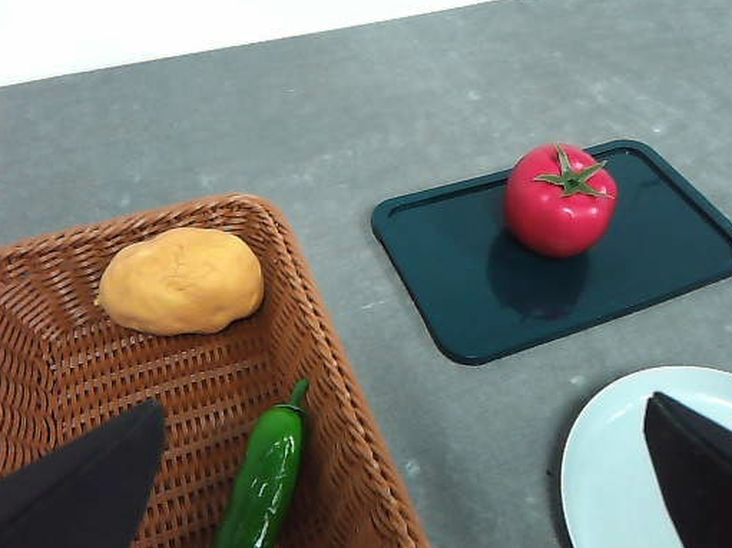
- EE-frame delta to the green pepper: left: 7.4 cm, then down: 15.5 cm, then forward: 16.1 cm
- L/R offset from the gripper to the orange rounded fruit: left: 13.4 cm
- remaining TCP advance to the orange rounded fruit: 25.0 cm
